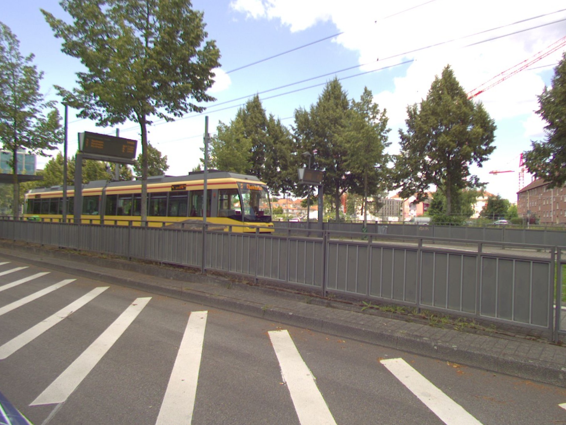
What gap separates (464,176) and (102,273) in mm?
25842

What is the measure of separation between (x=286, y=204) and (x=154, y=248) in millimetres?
42286

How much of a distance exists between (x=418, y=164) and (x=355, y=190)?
28.4 ft

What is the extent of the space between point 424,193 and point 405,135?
16.2ft

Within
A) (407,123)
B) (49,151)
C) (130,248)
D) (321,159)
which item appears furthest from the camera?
(321,159)

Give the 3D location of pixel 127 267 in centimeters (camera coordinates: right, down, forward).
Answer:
(-353, 121, 905)

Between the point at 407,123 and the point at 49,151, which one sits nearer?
the point at 49,151

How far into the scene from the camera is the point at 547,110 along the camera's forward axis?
73.8ft

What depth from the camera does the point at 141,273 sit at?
8.60 metres

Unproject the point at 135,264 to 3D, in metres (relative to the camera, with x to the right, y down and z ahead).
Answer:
(-3.33, 1.14, 9.00)

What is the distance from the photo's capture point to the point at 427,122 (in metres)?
26.2

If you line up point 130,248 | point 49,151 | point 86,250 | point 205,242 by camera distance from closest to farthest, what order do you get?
1. point 205,242
2. point 130,248
3. point 86,250
4. point 49,151

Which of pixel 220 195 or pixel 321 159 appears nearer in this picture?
pixel 220 195

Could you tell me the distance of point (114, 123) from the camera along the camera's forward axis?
1083 cm

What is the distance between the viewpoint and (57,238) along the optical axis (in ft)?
40.0

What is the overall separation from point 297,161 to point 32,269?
24482mm

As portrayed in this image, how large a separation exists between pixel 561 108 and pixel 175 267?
78.6 ft

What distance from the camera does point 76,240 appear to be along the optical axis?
11.5m

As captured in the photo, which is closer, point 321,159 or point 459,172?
point 459,172

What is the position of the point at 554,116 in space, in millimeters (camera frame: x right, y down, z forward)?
(16154, -5519, 22178)

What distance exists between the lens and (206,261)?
7434 millimetres

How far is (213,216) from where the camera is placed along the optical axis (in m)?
18.5

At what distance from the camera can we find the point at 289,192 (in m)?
38.3
